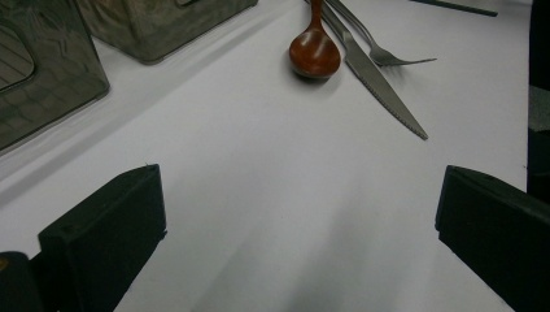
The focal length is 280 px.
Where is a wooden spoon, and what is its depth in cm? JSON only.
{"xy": [314, 55], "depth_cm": 21.4}
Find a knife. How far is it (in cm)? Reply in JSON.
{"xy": [379, 89], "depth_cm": 22.0}
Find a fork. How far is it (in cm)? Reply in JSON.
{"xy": [385, 57], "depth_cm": 24.6}
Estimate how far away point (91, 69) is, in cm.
17.6
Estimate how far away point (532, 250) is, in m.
0.061
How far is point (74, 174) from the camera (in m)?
0.153
